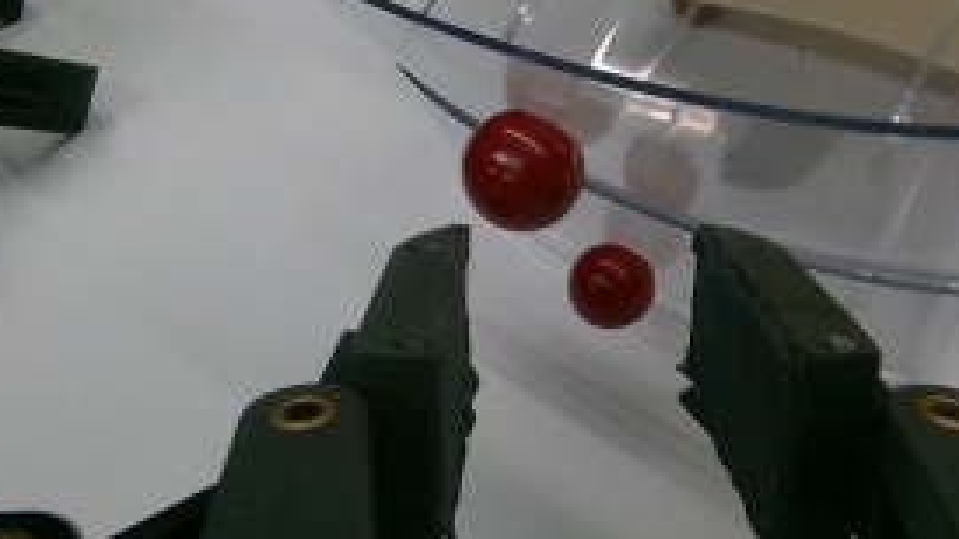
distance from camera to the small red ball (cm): 15
